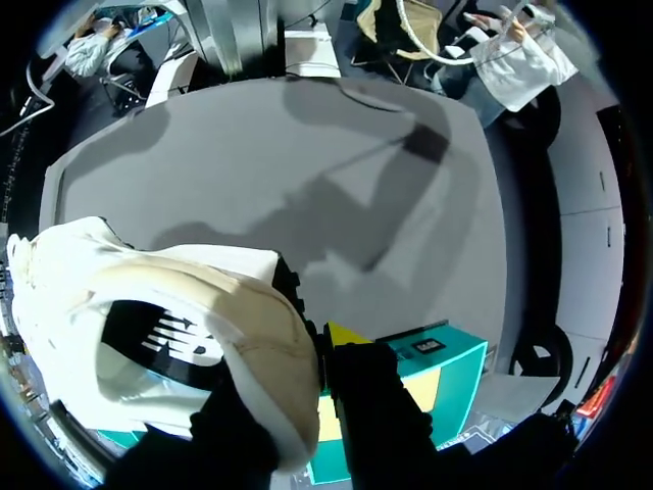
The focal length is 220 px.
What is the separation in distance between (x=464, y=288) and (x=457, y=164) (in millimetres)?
316

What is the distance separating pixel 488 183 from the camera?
1.528 feet

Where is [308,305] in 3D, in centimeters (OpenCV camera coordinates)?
(-1.8, 11.7, 39.2)

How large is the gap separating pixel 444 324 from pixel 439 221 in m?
0.245

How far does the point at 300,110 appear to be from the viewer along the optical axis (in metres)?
0.403

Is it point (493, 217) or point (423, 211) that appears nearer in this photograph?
point (423, 211)

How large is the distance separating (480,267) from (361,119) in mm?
474

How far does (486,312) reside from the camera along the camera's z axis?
45.0 centimetres

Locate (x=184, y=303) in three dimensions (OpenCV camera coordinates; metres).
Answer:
(-0.053, 0.024, 0.071)

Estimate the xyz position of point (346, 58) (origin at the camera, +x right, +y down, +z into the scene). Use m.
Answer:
(0.218, -1.438, 1.214)

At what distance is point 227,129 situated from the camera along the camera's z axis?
38.3cm

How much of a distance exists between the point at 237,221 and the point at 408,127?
44.3 cm

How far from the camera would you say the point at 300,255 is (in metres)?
0.393

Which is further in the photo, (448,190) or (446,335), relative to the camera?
(448,190)

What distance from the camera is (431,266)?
426 millimetres

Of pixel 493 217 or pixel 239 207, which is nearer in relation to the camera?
pixel 239 207

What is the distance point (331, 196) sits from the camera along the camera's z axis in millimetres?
405

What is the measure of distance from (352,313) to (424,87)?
1.898 meters

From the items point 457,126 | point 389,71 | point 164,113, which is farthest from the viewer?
point 389,71

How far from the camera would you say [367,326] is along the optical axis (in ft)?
1.325

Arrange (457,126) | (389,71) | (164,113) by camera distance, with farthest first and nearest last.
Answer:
(389,71) → (457,126) → (164,113)

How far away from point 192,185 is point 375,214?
37.4 cm

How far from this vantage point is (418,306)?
42.0 cm
